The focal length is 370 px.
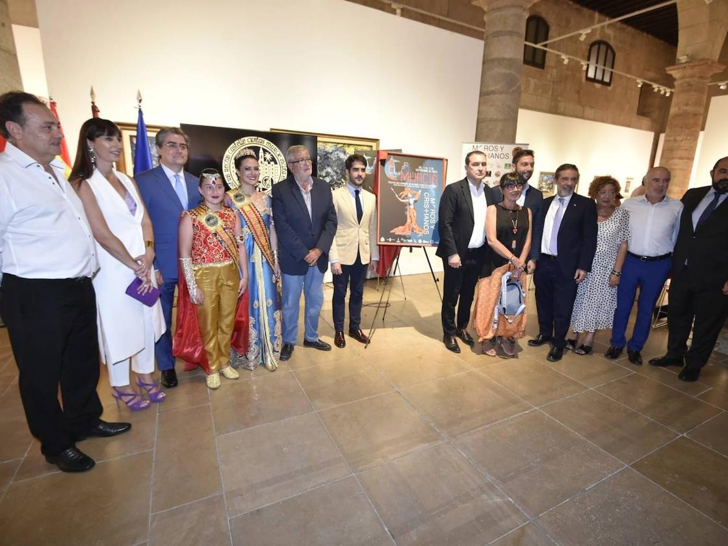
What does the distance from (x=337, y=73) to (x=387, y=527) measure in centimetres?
558

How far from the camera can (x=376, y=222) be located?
3.85 metres

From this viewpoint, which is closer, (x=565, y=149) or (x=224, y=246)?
(x=224, y=246)

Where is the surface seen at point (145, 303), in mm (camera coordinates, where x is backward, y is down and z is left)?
(-2462, 207, 1460)

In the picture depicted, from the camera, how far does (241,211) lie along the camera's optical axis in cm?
292

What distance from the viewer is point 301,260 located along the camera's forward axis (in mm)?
3279

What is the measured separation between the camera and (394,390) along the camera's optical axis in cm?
295

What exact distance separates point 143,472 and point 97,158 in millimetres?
1864

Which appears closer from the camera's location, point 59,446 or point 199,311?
point 59,446

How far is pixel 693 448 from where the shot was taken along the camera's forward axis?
234 cm

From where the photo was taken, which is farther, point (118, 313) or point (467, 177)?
point (467, 177)

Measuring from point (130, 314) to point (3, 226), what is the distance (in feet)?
2.91

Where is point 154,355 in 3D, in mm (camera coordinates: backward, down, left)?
(-2861, 644, 1626)

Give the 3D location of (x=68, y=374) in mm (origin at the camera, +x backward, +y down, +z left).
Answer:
(-2098, 578, 1676)

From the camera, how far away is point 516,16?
579 centimetres

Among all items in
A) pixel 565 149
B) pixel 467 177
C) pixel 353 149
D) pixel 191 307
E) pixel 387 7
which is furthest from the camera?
pixel 565 149

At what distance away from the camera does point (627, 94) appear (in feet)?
40.8

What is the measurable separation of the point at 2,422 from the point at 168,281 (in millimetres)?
1367

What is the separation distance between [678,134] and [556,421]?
10182mm

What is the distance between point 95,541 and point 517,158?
430 centimetres

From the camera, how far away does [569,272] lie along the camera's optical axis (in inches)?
133

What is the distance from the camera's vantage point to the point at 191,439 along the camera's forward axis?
2342 mm

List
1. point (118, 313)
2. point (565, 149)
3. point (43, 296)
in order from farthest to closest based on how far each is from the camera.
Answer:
point (565, 149), point (118, 313), point (43, 296)
